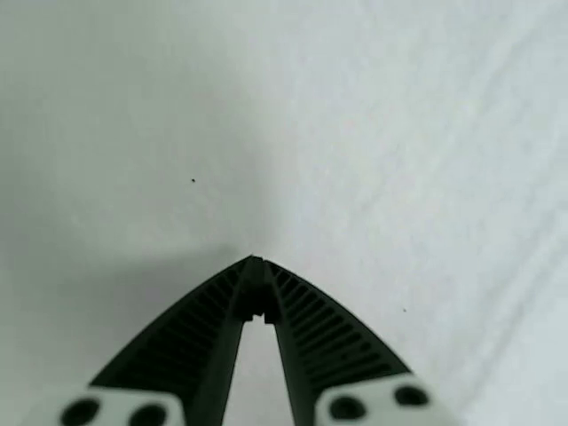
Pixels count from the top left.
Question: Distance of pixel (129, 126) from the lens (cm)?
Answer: 12.6 cm

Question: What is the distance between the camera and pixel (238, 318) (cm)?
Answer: 10.7 cm

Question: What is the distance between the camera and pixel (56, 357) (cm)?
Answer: 15.3 cm

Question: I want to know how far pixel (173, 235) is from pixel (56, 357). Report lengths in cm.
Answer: 7.1 cm

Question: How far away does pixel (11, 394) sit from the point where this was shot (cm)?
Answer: 16.0 cm

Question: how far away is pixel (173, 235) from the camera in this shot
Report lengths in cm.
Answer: 13.4 cm

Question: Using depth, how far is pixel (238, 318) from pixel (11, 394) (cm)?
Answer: 12.0 cm

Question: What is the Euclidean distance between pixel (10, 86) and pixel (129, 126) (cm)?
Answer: 4.0 cm

